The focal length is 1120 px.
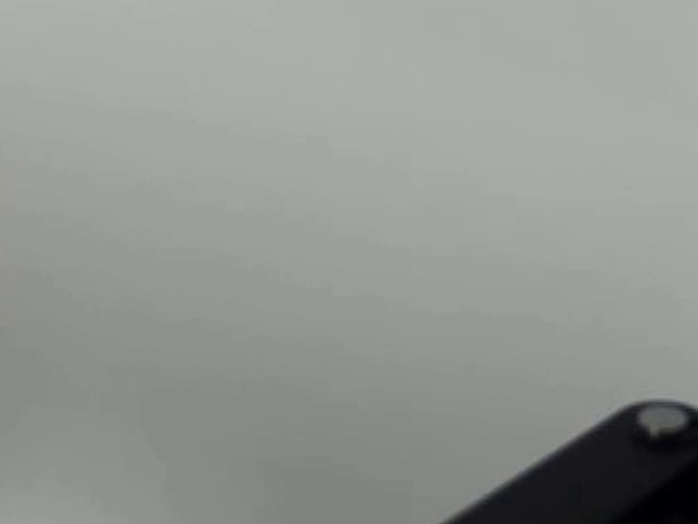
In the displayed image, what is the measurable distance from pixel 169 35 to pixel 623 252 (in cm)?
11.9

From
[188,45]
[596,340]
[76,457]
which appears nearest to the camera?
[188,45]

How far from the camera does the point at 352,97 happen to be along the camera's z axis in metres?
0.270

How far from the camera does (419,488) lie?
0.341 m

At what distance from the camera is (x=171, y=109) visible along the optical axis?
0.933 ft

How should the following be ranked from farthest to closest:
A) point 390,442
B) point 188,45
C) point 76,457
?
point 76,457, point 390,442, point 188,45

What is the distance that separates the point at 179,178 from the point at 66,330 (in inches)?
2.56

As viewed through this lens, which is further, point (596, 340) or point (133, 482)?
point (133, 482)

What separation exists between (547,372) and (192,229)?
0.100 metres

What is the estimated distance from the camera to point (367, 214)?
28.9cm

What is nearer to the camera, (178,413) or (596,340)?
(596,340)

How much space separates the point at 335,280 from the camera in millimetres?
303

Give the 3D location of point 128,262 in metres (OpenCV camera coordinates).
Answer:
(-0.055, -0.001, 0.315)

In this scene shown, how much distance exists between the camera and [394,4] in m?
0.253

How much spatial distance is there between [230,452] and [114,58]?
0.126 metres

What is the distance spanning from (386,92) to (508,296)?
0.064m

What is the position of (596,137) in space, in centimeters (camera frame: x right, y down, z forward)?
(5.8, -2.9, 25.9)

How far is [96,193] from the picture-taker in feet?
0.999

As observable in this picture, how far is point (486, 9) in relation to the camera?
0.248 m

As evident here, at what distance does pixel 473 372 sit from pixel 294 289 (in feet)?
0.173

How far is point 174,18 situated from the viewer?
10.61 inches

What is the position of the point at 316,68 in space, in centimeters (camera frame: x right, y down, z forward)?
(-0.7, -4.5, 26.8)

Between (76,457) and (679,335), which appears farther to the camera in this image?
(76,457)
